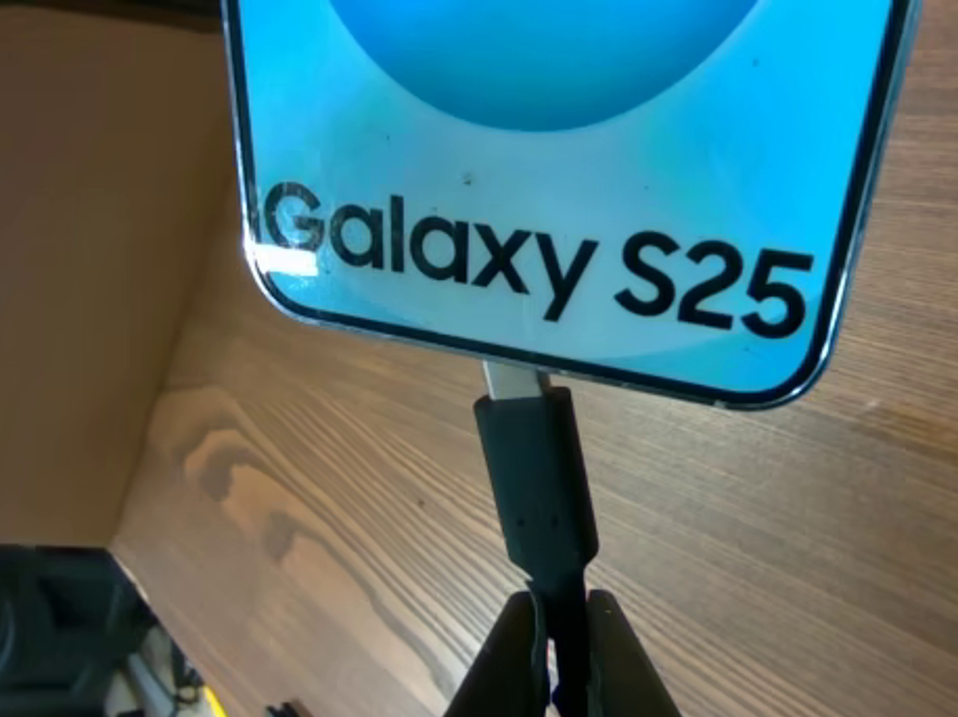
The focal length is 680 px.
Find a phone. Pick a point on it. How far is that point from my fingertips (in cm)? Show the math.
Where the fingertips would meet: pixel (563, 623), depth ≈ 9.5 cm
Phone: pixel (561, 170), depth ≈ 6.7 cm
Forward = object depth − fingertip depth = 6.7 − 9.5 = -2.8 cm
Right of the fingertips ≈ 0.0 cm
Down from the fingertips ≈ -5.5 cm
Total distance = √(forward² + right² + down²) = √((-2.8)² + 0.0² + (-5.5)²) = 6.2 cm
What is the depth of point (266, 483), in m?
0.614
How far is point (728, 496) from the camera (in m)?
0.351
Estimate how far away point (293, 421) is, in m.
0.604
